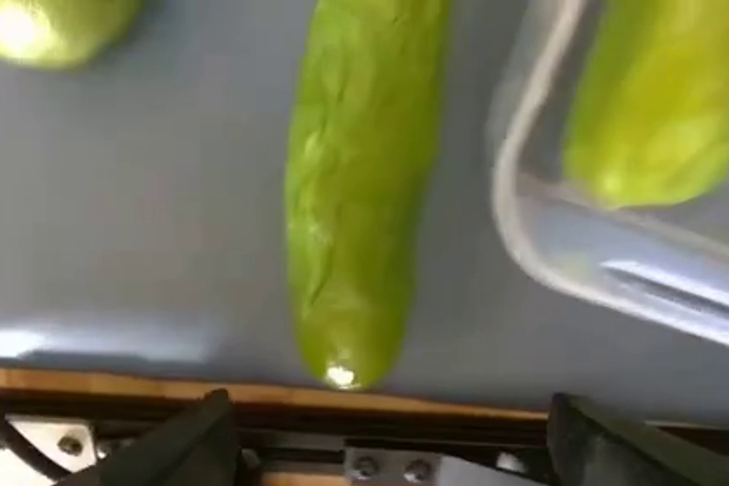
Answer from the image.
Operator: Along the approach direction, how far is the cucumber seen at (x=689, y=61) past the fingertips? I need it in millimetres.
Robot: 63
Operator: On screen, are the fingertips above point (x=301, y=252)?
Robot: no
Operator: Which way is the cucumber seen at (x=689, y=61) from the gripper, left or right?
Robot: right
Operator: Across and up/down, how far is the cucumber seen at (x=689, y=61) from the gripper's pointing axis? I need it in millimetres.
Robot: right: 80, up: 69
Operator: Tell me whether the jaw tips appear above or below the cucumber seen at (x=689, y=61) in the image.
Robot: below
